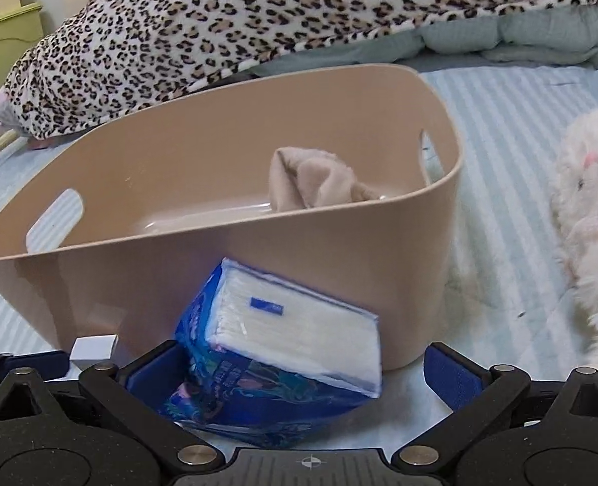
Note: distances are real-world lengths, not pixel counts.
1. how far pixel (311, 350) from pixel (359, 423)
3.3 inches
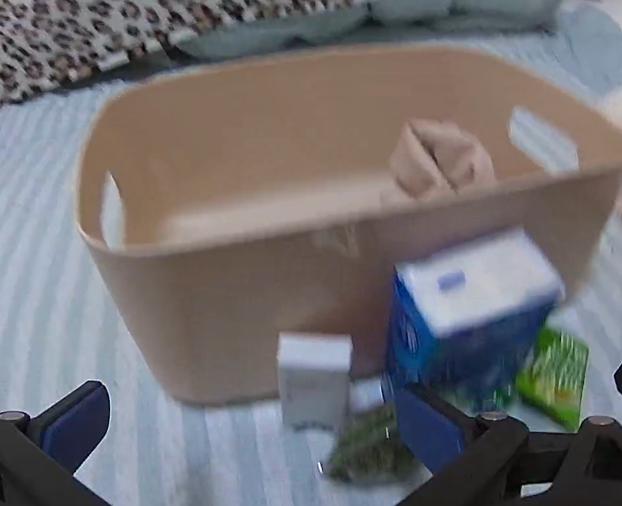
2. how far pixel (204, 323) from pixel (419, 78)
10.6 inches
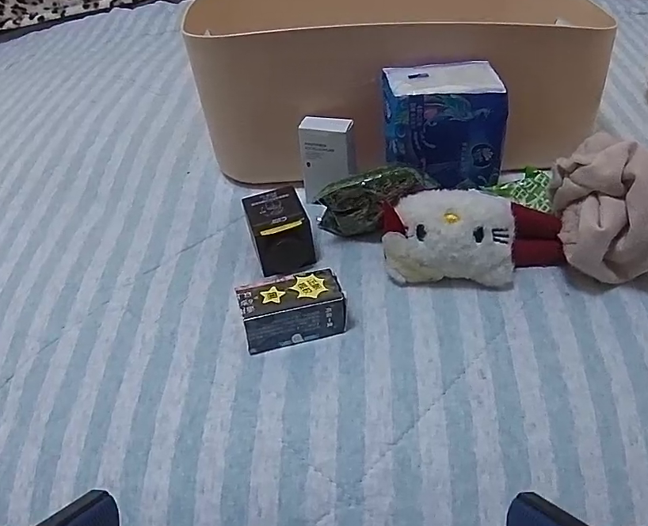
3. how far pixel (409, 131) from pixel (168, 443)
8.4 inches
